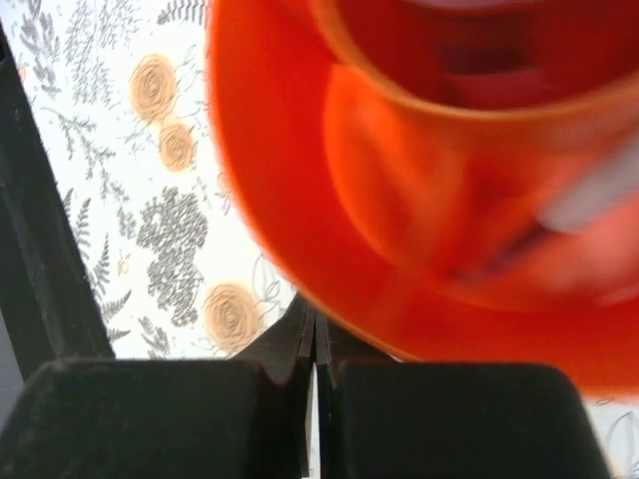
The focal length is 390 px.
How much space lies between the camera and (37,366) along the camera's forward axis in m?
0.312

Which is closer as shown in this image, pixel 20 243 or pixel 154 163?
pixel 154 163

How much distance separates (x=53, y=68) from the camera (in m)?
0.274

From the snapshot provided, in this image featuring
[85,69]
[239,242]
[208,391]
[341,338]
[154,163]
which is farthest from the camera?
[85,69]

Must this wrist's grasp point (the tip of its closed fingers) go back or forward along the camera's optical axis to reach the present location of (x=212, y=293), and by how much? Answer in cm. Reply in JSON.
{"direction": "forward", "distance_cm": 7.9}

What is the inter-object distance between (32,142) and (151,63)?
131mm

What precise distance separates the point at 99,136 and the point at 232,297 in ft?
0.479

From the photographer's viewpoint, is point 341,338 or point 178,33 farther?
point 178,33

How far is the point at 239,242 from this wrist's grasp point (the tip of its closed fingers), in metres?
0.083

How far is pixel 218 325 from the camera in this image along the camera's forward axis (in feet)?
0.750

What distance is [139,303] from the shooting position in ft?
0.839

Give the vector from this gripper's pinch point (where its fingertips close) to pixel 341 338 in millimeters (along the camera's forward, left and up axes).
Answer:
(-58, -7, -3)

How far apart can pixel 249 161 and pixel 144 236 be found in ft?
0.554

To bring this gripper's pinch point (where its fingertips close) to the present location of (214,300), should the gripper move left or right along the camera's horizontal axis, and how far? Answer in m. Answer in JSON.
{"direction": "left", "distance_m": 0.060}

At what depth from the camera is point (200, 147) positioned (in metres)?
0.223

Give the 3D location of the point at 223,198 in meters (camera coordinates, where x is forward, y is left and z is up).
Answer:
(0.219, 0.054, 0.026)

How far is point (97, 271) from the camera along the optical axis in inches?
10.68

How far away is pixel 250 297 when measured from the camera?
217 mm

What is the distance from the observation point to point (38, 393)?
0.032 m

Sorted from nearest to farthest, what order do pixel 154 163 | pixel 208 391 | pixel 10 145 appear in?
1. pixel 208 391
2. pixel 154 163
3. pixel 10 145

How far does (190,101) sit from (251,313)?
0.126 m

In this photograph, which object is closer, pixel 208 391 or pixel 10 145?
pixel 208 391

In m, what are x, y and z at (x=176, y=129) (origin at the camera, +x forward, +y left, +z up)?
(0.230, 0.085, 0.068)

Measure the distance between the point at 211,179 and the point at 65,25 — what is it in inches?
6.48

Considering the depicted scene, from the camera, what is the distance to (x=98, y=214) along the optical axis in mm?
266

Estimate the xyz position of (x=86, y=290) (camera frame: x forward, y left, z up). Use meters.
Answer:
(0.278, 0.167, -0.034)

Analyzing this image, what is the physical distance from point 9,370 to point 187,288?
221mm
